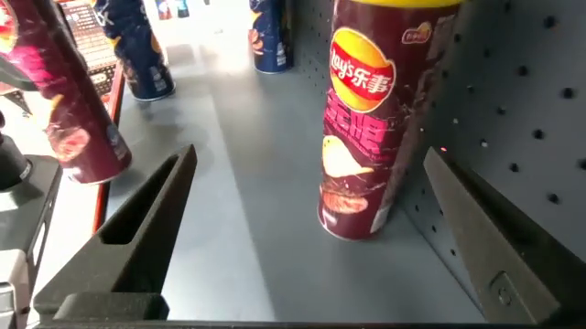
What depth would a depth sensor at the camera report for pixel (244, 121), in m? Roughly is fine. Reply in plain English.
The distance from the camera to pixel (244, 121) is 0.42 meters.
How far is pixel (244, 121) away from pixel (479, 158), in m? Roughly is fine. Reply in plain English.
The 3D distance between pixel (244, 121) and pixel (479, 158) comes to 0.30 meters.
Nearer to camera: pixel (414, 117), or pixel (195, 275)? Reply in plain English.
Pixel (414, 117) and pixel (195, 275) differ in depth, and the closer of them is pixel (414, 117).
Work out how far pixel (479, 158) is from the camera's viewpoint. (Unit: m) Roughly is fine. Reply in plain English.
The camera is separated from pixel (479, 158) by 0.20 meters.
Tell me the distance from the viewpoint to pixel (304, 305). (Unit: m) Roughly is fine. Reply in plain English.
Pixel (304, 305) appears at a camera distance of 0.25 meters.
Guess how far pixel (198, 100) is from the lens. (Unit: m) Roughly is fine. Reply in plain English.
Pixel (198, 100) appears at a camera distance of 0.46 meters.
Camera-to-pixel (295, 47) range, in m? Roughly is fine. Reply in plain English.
From where the picture was taken, pixel (295, 47) is about 0.49 meters away.
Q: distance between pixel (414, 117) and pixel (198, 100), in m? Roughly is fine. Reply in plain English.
The real-world distance between pixel (414, 117) and pixel (198, 100) is approximately 0.36 meters.
